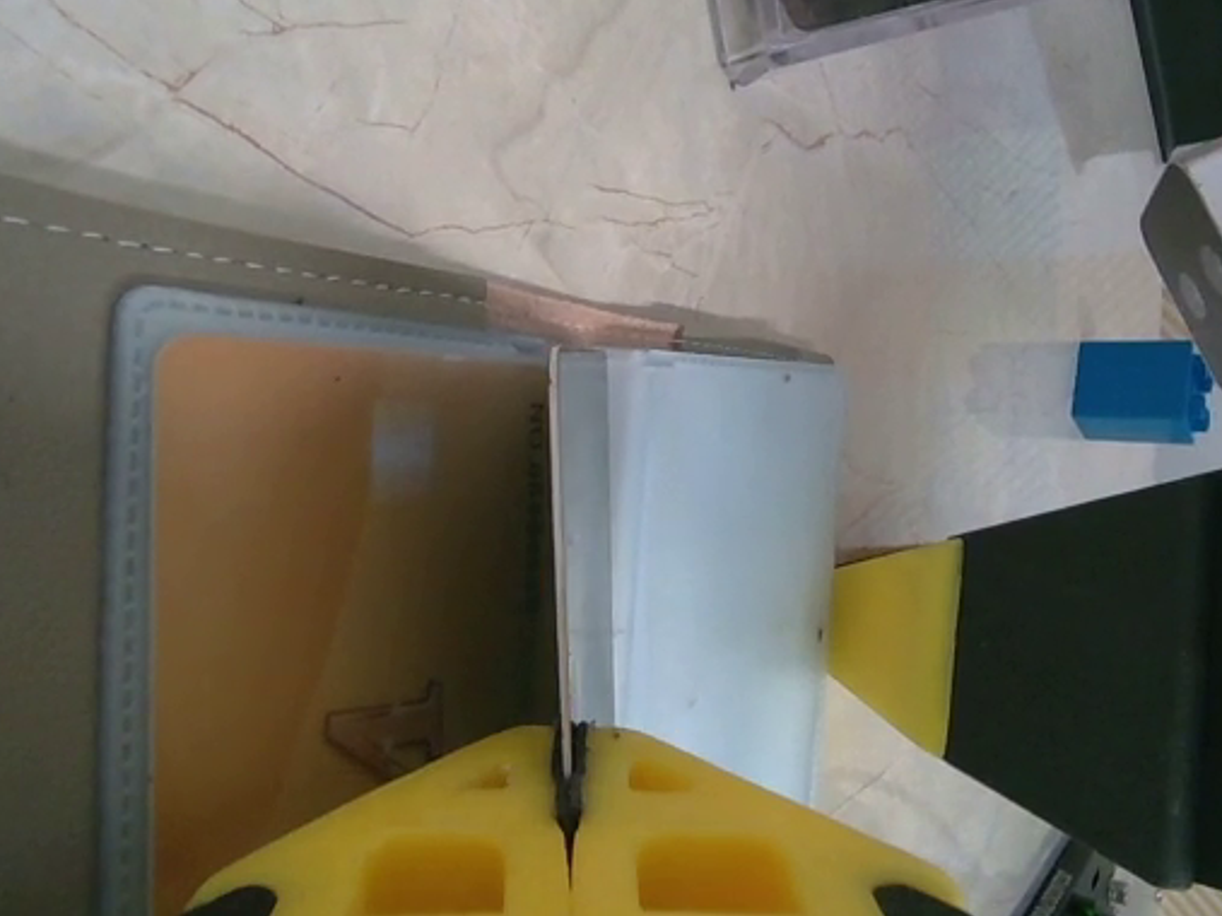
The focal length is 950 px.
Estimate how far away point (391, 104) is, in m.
0.107
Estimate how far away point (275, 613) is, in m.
0.090
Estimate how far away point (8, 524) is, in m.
0.073
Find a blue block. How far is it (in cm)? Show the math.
Location: (1143, 389)
Endpoints: (1143, 343), (1143, 442)
Size in pixels = 442 - 343 = 99 px
Real size ≈ 3.9 cm
Depth = focal length × real size / size in pixels = 950 × 3.9 / 99 = 37.4 cm
